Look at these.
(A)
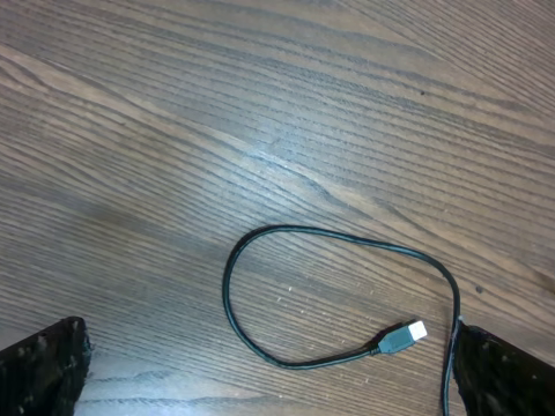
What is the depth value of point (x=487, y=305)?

about 12.3in

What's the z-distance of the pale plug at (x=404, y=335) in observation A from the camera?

about 11.5in

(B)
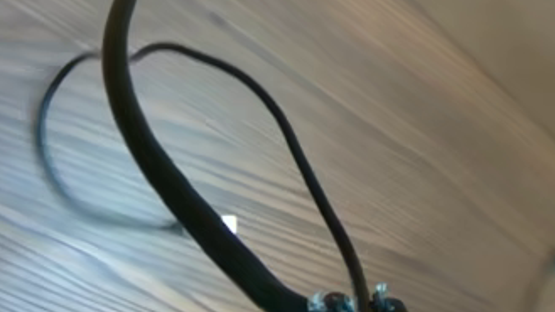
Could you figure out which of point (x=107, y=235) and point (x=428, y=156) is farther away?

point (x=428, y=156)

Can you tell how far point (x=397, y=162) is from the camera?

about 22.3in

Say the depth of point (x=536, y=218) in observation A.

about 12.6in

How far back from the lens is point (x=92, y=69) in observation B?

about 16.8in

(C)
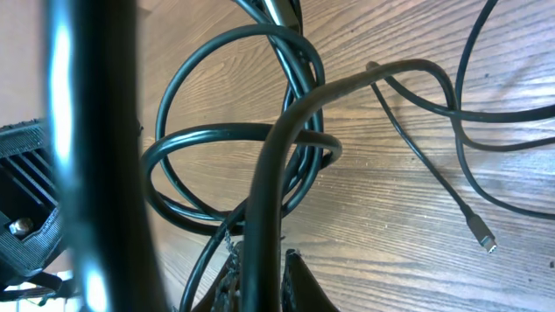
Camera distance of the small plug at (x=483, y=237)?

about 9.4in

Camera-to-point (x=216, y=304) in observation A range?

about 10.3in

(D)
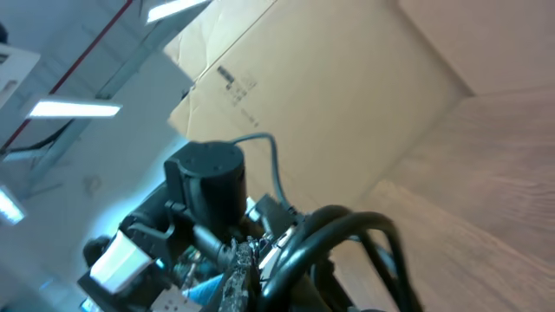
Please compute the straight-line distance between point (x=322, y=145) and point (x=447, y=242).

about 19.8in

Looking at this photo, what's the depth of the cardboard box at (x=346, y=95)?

about 37.6in

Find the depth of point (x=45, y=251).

about 146.0in

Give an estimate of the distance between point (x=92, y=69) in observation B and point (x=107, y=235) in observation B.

about 4.8in

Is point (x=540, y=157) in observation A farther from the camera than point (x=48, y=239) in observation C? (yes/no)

yes

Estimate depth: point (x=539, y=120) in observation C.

about 8.5in

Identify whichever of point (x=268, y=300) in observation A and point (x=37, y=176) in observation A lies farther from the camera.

point (x=268, y=300) in observation A

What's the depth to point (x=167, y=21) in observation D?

about 136.1in

